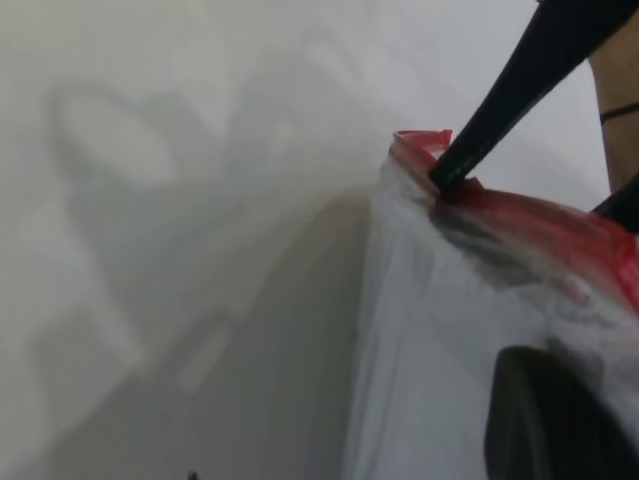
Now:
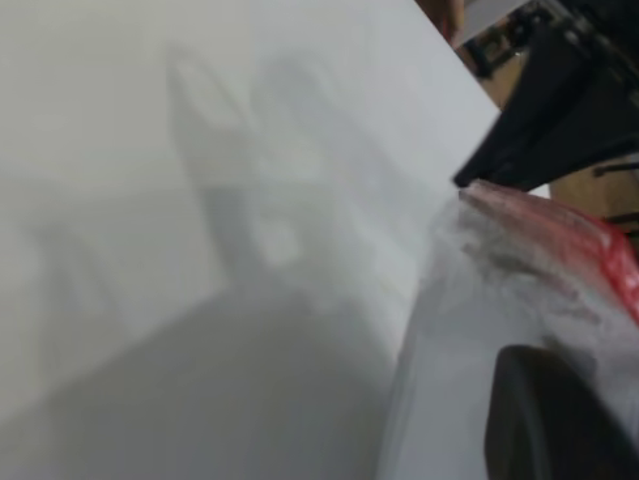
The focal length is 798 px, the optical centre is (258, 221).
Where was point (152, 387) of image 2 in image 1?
[163, 354]
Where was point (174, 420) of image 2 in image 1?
[191, 386]
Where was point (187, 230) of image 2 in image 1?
[187, 180]
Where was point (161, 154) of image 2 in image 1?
[149, 100]
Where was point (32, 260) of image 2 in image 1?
[14, 237]
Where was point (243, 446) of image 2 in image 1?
[271, 402]
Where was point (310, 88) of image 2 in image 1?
[312, 2]
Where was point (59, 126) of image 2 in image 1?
[30, 85]
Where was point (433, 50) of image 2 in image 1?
out of view
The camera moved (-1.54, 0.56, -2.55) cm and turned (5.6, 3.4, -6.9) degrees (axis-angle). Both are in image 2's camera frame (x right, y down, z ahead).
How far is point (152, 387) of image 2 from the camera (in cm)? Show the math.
In image 1: (163, 354)
Lens distortion: small
Without the rotation = (163, 354) rotated by (-5.6, -3.4, 6.9) degrees = (92, 421)
Disparity in x = 92 - 152 = -60 px
Pixels from centre = 92 - 258 = -166 px
Depth = (focal length · move right - pixels from centre · move ahead) / disparity = (798 · (-1.54) - (-166) · (-2.55)) / (-60) = (-1228.92 - 423.3) / (-60) = -1652.22 / (-60) = 27.5 cm
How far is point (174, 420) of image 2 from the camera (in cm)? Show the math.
In image 1: (191, 386)
Lens distortion: small
Without the rotation = (191, 386) rotated by (-5.6, -3.4, 6.9) degrees = (116, 458)
Disparity in x = 116 - 174 = -58 px
Pixels from centre = 116 - 258 = -142 px
Depth = (focal length · move right - pixels from centre · move ahead) / disparity = (798 · (-1.54) - (-142) · (-2.55)) / (-58) = (-1228.92 - 362.1) / (-58) = -1591.02 / (-58) = 27.4 cm
